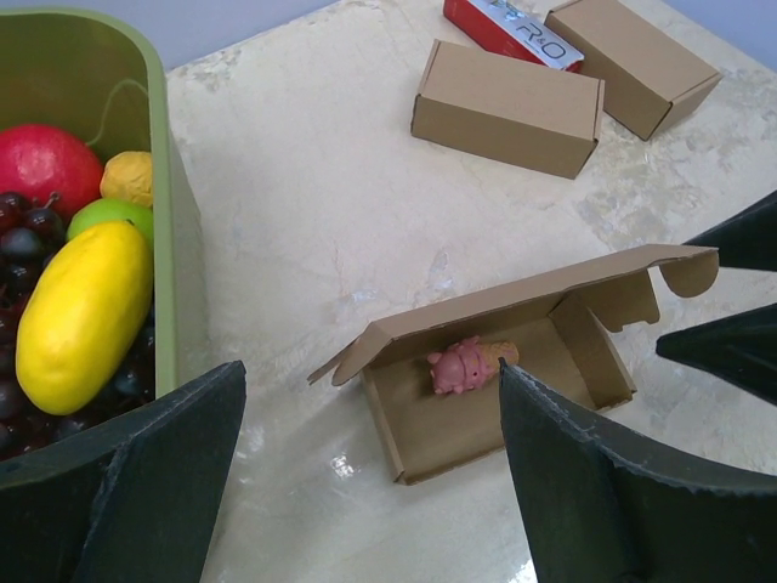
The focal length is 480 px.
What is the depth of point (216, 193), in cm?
45.0
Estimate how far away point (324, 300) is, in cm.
40.8
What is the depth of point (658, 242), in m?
0.462
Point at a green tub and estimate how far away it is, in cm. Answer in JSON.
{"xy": [81, 73], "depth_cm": 33.6}
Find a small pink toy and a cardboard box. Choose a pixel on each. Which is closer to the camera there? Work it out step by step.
Small pink toy: at (468, 364), depth ≈ 35.3 cm
Cardboard box: at (500, 108), depth ≈ 45.7 cm
Comparison: 35.3 < 45.7
Closer: small pink toy
